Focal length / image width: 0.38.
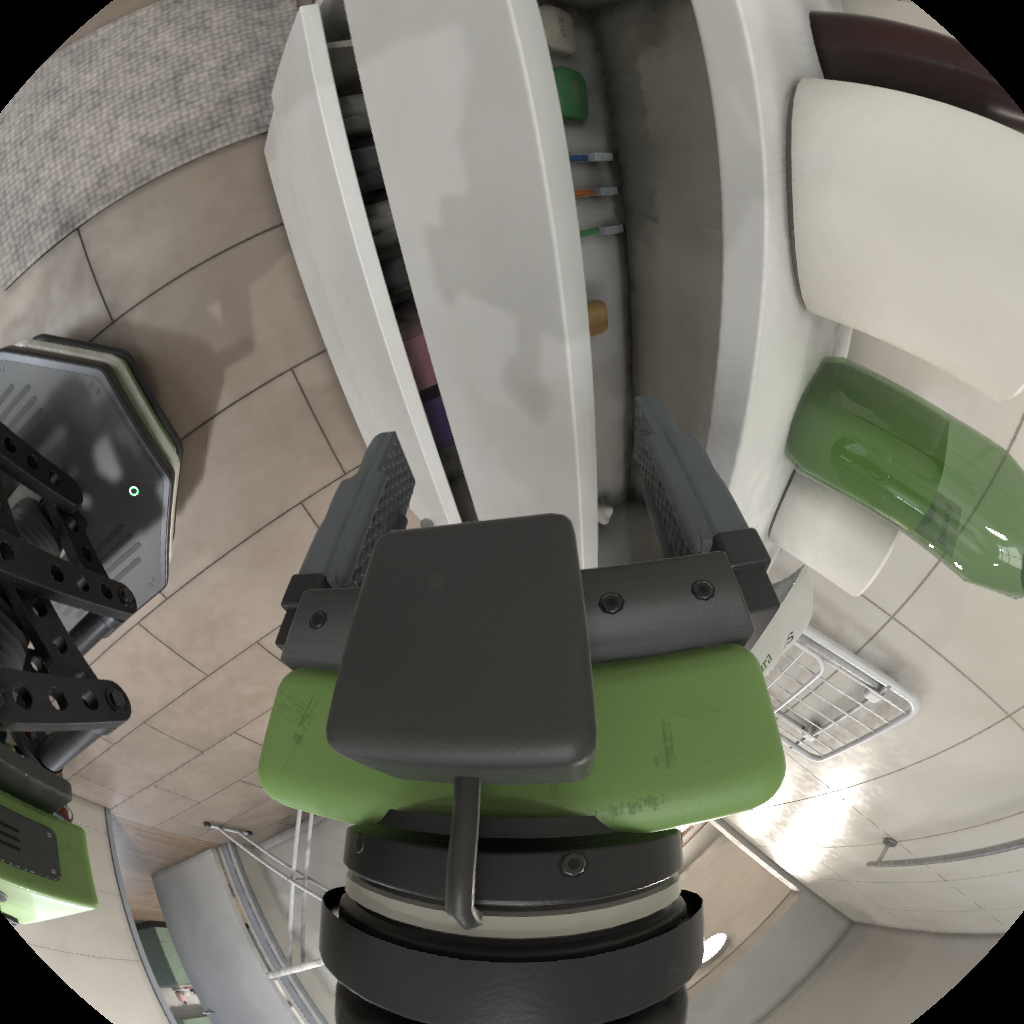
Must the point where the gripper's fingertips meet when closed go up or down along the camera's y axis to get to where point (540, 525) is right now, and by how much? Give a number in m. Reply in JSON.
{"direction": "down", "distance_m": 0.031}

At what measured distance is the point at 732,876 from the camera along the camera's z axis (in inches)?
89.83

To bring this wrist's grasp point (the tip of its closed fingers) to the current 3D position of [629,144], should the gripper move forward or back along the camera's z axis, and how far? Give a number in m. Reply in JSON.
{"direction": "forward", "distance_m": 0.102}

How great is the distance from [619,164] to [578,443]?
33.7 cm

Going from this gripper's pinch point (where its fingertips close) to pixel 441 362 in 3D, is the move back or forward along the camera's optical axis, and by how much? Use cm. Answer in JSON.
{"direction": "forward", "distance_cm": 15.7}

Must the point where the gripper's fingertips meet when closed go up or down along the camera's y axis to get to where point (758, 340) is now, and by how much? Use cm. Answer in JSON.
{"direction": "up", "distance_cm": 2.7}

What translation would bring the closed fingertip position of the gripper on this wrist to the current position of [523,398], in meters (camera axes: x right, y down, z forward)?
(0.005, -0.043, 0.085)

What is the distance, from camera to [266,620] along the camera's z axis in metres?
0.941

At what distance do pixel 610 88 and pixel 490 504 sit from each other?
1.555ft

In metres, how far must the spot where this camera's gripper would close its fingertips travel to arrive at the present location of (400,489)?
0.050

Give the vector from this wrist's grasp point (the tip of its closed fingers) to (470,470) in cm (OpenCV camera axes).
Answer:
(-4.4, -1.3, 24.0)

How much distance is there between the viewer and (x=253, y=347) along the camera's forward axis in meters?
0.626

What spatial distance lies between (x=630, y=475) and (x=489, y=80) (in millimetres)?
533

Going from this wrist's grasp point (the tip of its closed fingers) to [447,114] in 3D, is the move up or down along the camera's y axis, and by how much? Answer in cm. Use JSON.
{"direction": "up", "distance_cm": 18.4}

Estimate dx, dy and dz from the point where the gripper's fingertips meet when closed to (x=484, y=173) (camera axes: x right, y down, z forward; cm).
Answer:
(-1.6, -14.2, -1.0)

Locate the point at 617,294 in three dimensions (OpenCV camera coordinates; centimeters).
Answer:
(11.8, -24.2, 37.9)

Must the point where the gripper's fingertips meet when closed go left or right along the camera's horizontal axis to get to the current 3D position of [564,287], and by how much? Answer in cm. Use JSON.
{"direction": "right", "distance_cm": 2.3}

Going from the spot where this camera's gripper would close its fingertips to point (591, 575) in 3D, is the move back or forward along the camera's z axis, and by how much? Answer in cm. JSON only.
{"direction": "back", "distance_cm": 8.2}

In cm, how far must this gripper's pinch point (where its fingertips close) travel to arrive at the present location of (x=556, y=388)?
6.9

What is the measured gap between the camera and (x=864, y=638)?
40.4 centimetres
